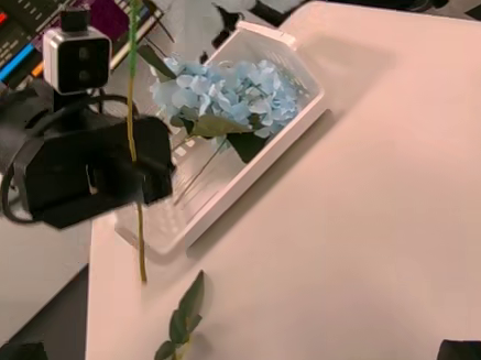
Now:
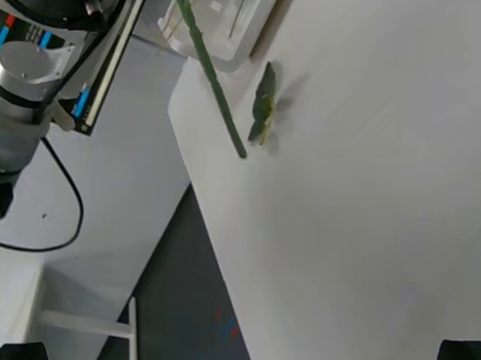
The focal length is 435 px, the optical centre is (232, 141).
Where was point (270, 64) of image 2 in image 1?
[202, 274]
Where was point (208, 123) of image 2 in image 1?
[124, 290]
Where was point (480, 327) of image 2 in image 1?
out of view
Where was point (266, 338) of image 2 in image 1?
out of view
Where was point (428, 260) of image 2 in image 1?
out of view
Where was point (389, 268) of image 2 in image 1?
out of view
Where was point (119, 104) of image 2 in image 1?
hidden
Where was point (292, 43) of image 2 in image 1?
[228, 270]
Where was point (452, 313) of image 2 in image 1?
out of view
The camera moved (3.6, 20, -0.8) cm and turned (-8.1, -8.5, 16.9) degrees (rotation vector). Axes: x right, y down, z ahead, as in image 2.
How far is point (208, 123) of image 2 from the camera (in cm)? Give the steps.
Match in image 1: (124, 290)
Lens distortion: small
Corrected for the turn = (124, 290) rotated by (8.1, 8.5, -16.9) degrees = (229, 237)
Disparity in y = 237 - 123 = 114 px
Pixels from centre = 237 - 141 = 96 px
Depth = (focal length * move down - pixels from centre * move ahead) / disparity = (435 * 20 - 96 * (-0.8)) / 114 = (8700 - (-76.8)) / 114 = 8776.8 / 114 = 77.0 cm
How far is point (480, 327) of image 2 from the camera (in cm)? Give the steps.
Match in image 1: out of view, so can't triangulate
Depth: about 23.9 cm
